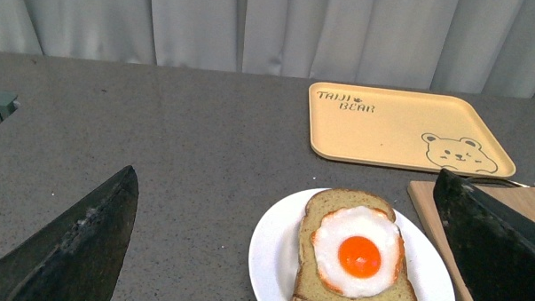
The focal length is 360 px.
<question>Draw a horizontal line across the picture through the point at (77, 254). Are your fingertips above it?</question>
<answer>Yes.</answer>
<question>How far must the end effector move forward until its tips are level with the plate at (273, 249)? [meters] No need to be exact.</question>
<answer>0.17 meters or so.</answer>
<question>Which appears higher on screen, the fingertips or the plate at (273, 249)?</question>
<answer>The fingertips are higher in the camera image.</answer>
